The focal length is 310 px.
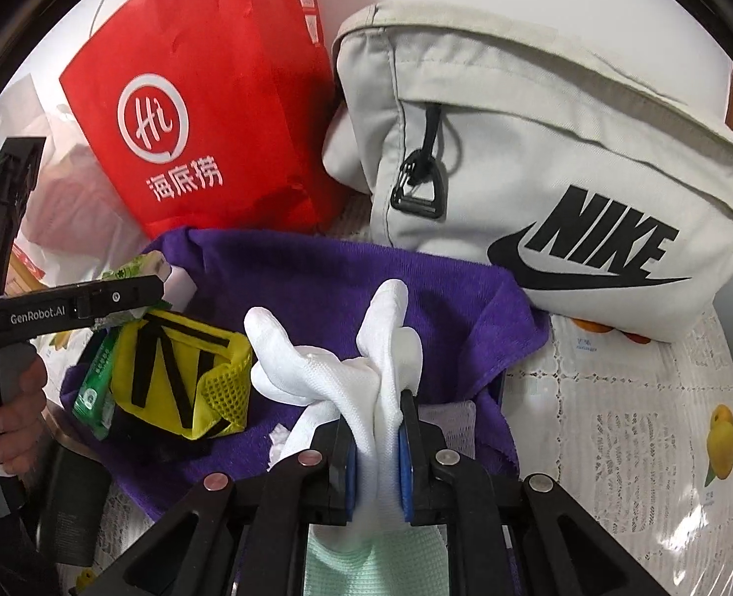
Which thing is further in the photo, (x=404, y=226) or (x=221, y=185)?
(x=221, y=185)

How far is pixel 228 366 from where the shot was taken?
0.15m

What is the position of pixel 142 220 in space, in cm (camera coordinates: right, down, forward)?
(-25.0, -9.2, 26.6)

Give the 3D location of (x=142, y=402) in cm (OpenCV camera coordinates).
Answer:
(-14.7, 6.4, 15.0)

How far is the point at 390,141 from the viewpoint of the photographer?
16.5cm

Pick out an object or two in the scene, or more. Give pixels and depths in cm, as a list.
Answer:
- grey Nike bag (544, 158): 11.6 cm
- yellow pouch (183, 375): 15.6 cm
- red bag (198, 108): 16.2 cm

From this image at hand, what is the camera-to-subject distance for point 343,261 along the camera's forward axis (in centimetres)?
20.5

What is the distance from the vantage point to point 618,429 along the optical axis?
125mm

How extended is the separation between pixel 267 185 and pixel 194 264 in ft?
0.37

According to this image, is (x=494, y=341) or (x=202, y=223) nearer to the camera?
(x=494, y=341)

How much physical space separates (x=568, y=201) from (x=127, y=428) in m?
0.31

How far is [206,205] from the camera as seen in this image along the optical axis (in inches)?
9.24

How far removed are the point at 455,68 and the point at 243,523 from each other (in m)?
0.20

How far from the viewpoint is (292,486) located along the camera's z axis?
0.06 metres

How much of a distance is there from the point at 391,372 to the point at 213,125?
20.3 centimetres

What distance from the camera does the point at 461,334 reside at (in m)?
0.17

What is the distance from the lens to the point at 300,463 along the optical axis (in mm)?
73

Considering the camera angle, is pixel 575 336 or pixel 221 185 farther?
pixel 221 185
